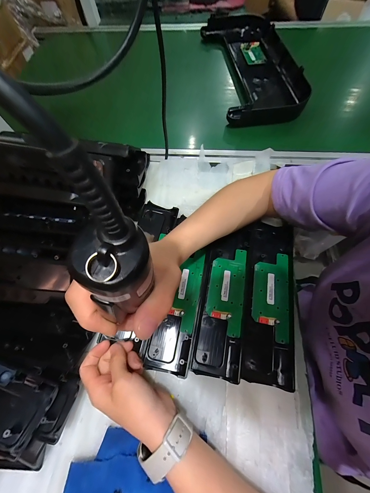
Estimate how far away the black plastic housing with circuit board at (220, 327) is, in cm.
31.0
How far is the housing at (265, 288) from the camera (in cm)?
30.8
